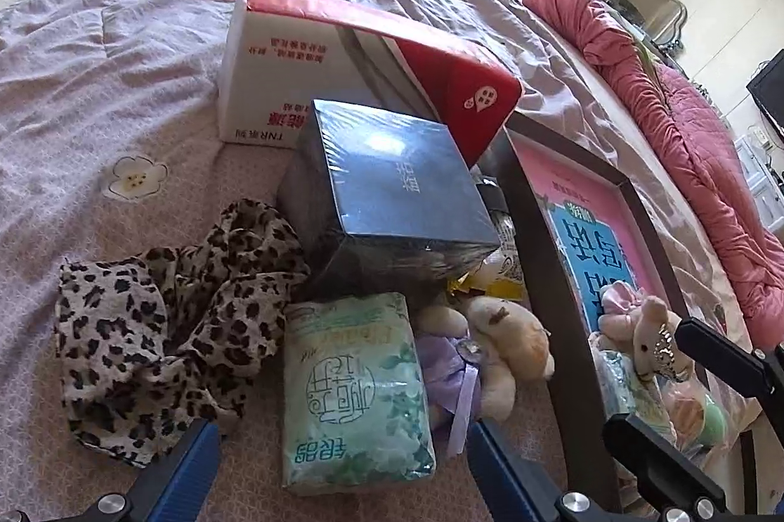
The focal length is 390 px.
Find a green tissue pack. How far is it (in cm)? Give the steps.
Position in the image: (358, 393)
Edge pixels: (283, 401), (424, 384)
Size in pixels = sqrt((424 - 283)**2 + (401 - 384)**2) = 142 px
Physical size ~ 5.0 cm
Depth = focal length * physical size / size in pixels = 390 * 5.0 / 142 = 13.7 cm
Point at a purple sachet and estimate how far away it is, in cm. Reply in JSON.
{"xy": [446, 377], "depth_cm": 15.7}
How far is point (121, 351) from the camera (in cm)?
11.7
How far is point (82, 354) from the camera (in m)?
0.108
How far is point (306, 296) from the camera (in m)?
0.153
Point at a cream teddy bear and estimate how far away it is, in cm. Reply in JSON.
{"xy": [510, 346], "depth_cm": 16.9}
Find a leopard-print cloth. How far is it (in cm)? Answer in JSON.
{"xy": [167, 320], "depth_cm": 13.9}
